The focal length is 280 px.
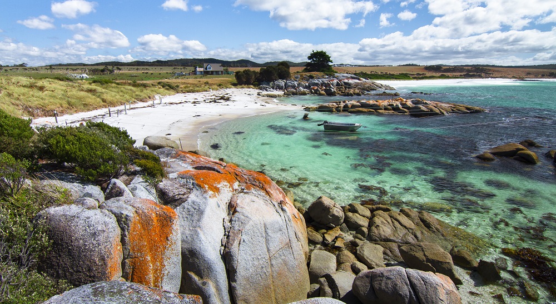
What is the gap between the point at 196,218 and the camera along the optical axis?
21.0 ft

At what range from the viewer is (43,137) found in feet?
26.6

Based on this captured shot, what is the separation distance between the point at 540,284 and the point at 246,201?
8.70 metres

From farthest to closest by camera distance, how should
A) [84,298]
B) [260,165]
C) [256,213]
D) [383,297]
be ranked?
[260,165], [256,213], [383,297], [84,298]

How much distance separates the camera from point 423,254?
8406 mm

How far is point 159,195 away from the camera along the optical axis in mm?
6953

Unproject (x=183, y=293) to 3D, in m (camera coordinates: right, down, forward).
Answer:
(-1.93, 2.87, 5.68)

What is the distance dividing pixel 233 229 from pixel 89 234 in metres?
2.91

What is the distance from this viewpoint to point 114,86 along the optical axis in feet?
137

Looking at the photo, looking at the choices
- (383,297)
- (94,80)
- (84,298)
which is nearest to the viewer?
(84,298)

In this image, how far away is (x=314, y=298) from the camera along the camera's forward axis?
5125mm

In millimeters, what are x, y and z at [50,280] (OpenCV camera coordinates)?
(-3563, 2010, 4375)

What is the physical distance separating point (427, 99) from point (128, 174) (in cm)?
6421

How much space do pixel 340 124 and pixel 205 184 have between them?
21550mm

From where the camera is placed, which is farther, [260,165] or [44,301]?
[260,165]

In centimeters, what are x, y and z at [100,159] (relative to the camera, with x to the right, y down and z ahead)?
(-481, 20, 759)

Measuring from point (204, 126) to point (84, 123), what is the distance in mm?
10181

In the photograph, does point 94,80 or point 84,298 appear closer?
point 84,298

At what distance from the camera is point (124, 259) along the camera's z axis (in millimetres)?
5035

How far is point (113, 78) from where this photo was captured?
7294cm

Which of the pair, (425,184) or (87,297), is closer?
(87,297)

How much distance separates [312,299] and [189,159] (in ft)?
21.6

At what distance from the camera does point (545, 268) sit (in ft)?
28.2
